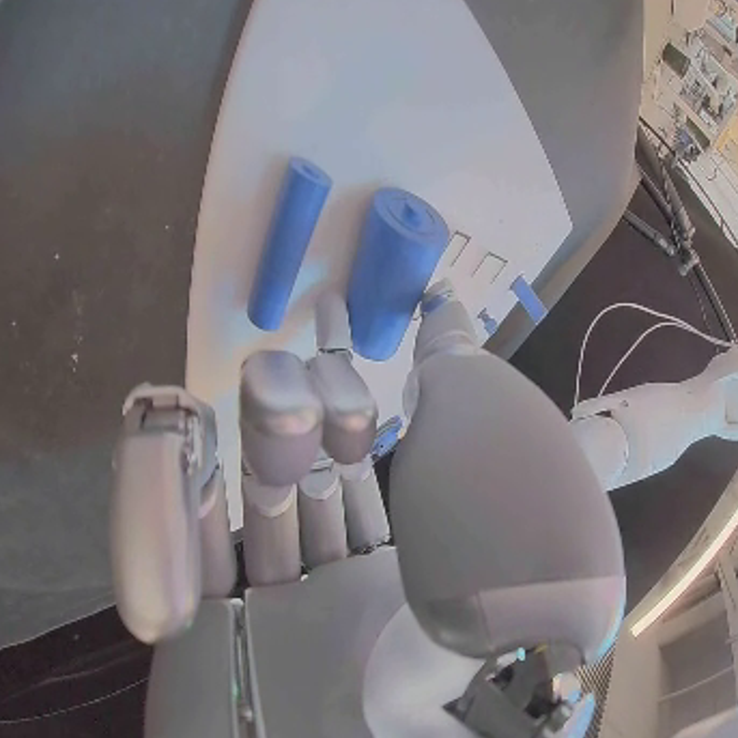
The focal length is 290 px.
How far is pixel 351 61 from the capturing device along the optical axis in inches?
2.68

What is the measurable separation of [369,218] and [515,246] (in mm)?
176

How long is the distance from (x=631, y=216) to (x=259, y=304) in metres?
0.850

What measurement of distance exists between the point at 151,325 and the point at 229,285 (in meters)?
0.033

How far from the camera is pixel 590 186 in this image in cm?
24.4

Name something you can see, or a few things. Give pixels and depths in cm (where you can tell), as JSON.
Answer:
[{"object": "thin blue rod", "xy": [289, 242], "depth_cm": 8.6}, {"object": "thick blue cylinder", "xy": [396, 272]}]

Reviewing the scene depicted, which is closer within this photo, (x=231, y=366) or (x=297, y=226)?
(x=297, y=226)

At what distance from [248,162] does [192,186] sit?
18mm

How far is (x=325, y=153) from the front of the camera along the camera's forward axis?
0.086 meters

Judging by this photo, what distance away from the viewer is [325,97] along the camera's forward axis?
0.073m

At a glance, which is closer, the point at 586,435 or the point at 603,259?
the point at 586,435

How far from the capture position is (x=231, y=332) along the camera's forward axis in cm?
11.3

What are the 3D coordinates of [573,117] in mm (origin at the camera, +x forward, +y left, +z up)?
(142, -139, 144)

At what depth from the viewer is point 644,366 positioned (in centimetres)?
50.9

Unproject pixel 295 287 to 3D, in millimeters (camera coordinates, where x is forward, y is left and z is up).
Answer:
(119, 31, 27)

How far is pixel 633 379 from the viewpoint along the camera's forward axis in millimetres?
526

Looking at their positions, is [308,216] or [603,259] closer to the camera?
[308,216]

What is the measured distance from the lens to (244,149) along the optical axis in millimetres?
71
